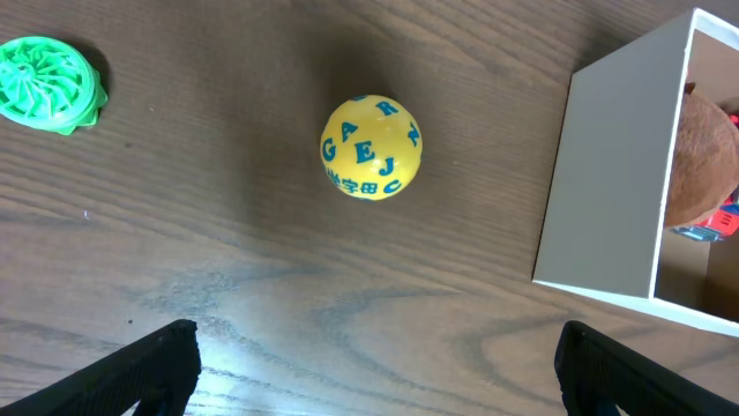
- After a vertical flip (top swapped with bottom), which half of the image would the green ridged toy be in, left or right?
A. left B. right
- A.
- After trading the spots of the green ridged toy and the ball, which way would the green ridged toy have moved in the picture, left or right?
A. left B. right
- B.
- Swinging the camera right or left would put the fuzzy brown plush closer to the centre of view. Which is it?
A. left B. right
- B.
- If I tell a helper to swap the ball with the fuzzy brown plush, in which direction would they carry the ball across the image, left or right?
A. left B. right
- B.
